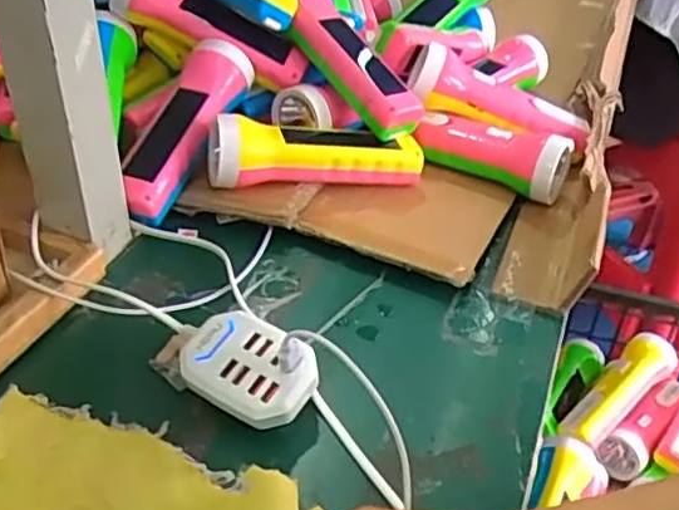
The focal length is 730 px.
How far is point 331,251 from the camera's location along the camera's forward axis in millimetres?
514

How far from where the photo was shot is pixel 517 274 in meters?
0.582

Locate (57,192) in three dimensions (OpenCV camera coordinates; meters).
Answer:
(-0.179, -0.039, 0.466)

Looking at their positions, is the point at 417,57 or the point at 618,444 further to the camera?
the point at 618,444

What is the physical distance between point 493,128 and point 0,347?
38.9cm

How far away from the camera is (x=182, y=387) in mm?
412

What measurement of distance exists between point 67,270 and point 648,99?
107.8 cm

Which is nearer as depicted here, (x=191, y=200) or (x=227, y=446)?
(x=227, y=446)

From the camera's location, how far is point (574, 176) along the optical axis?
605 mm

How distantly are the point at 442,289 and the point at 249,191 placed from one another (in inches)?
6.18

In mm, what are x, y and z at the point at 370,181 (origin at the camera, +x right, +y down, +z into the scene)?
(24, -56, 561)

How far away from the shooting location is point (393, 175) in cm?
56.5

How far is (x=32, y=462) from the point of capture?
0.373 meters

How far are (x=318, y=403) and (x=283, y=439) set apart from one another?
27 millimetres

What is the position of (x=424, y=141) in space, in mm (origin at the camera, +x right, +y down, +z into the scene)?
(69, -92, 592)

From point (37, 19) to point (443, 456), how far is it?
0.319 metres

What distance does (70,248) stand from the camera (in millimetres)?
470

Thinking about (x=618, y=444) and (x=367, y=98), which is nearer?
(x=367, y=98)

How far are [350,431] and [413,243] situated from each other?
0.573 feet

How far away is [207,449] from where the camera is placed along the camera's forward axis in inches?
15.24

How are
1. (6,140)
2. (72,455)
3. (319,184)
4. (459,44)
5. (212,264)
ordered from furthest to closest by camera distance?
(459,44)
(6,140)
(319,184)
(212,264)
(72,455)

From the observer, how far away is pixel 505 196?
0.575 meters

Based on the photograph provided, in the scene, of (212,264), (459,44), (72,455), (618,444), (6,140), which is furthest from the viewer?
(618,444)
